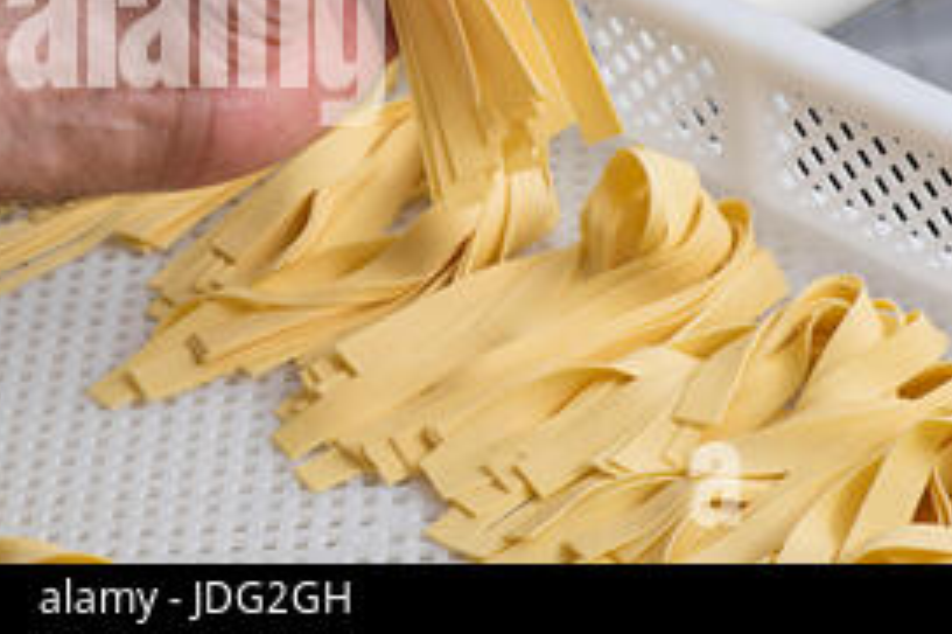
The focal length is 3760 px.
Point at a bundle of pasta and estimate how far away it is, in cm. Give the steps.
Location: (533, 331)
Endpoints: (288, 453), (747, 218)
Apparent span = √((747 - 288)² + (453 - 218)²) = 516 px
True span ≈ 14.2 cm
Depth = focal length × true span / apparent span = 3760 × 14.2 / 516 = 103.5 cm
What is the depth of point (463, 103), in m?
0.977
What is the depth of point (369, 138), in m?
1.114
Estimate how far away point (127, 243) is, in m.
1.106
